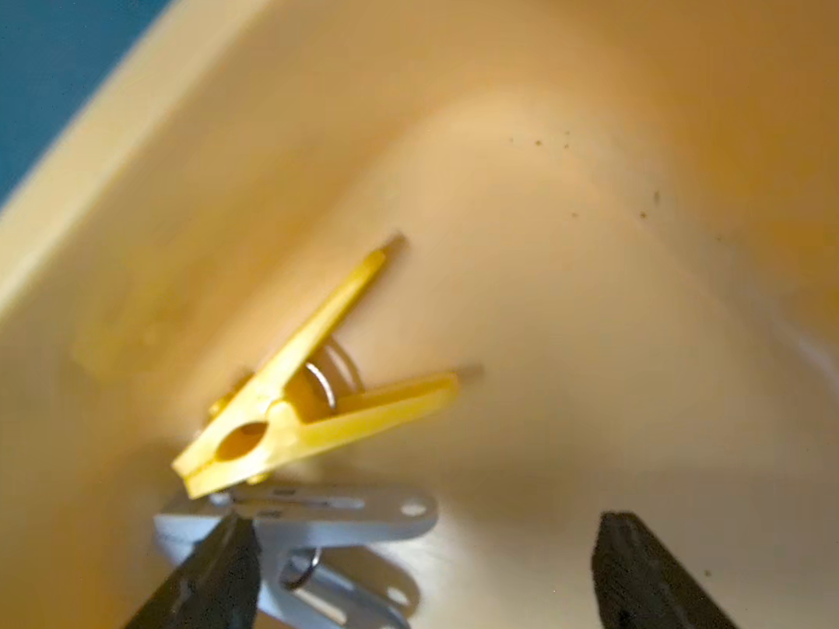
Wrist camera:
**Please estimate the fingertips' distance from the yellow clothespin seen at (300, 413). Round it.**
4 centimeters

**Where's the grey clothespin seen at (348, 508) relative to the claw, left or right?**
Left

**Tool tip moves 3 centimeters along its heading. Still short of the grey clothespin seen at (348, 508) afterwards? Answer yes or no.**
No

